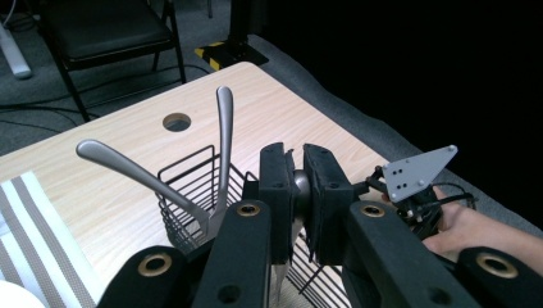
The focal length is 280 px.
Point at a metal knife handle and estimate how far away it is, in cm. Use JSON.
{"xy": [92, 150], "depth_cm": 22.5}
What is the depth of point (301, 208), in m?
0.092
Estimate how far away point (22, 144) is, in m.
1.166
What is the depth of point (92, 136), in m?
0.454
